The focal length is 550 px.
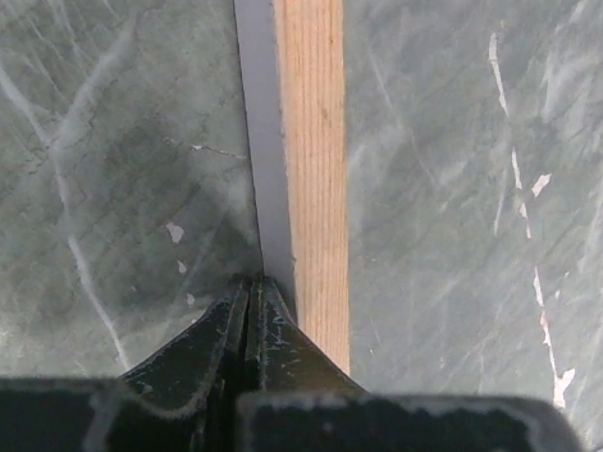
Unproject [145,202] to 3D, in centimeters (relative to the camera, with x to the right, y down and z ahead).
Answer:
(-3.7, -0.5, 12.7)

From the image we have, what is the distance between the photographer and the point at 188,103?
0.122 m

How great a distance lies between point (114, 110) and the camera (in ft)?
0.376

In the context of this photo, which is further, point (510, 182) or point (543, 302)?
point (543, 302)

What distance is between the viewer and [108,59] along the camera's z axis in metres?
0.109

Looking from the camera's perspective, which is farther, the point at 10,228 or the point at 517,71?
the point at 517,71

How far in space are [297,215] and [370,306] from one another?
5.8cm

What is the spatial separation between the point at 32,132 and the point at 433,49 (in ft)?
0.330

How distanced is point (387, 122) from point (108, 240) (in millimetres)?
79

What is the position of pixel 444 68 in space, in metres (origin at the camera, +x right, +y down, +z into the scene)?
(0.039, -0.043, 0.151)

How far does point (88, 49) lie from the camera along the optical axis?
4.21 inches

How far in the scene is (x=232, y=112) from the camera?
12.8 cm

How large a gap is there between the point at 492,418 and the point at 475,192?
154 mm

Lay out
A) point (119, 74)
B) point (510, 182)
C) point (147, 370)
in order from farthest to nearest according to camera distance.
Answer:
point (510, 182), point (119, 74), point (147, 370)

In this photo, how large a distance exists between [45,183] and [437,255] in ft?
0.403

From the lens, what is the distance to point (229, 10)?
117 millimetres

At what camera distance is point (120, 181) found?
122 mm

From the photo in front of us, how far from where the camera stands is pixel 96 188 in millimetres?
120

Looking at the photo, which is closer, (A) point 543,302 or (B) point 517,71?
(B) point 517,71

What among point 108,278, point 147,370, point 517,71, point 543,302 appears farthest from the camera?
point 543,302

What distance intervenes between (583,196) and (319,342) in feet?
0.389

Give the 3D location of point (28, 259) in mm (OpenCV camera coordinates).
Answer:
(-61, 7, 120)

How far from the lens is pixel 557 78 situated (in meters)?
0.174
